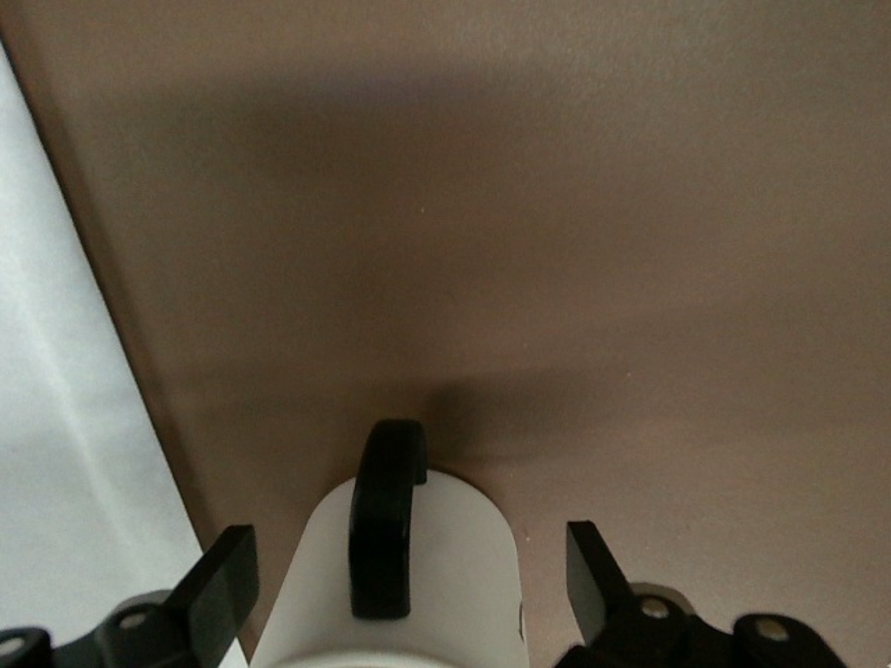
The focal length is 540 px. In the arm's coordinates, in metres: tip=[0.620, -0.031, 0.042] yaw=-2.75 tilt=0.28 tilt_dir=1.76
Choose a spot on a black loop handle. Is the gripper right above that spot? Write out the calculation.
Black loop handle: pixel (394, 459)
Going straight down, the gripper lands at: (413, 532)
Error right in the image ≈ -0.005 m
Error up in the image ≈ 0.024 m
Image right, in the arm's axes = (cos(yaw), sin(yaw)) = (cos(-2.75), sin(-2.75)) = (-0.924, -0.382)
Image up, in the arm's axes = (-sin(yaw), cos(yaw)) = (0.382, -0.924)
Move = error right × image right + error up × image up = -0.005 × (-0.924, -0.382) + 0.024 × (0.382, -0.924) = (0.014, -0.020) m
Goal = tip + move = (0.620, -0.031) + (0.014, -0.020) = (0.634, -0.051) m
Length of the move = √(0.014² + (-0.020)²) = 0.024 m
Lined up (within 0.02 m)? 0.024 ≥ 0.02, so no
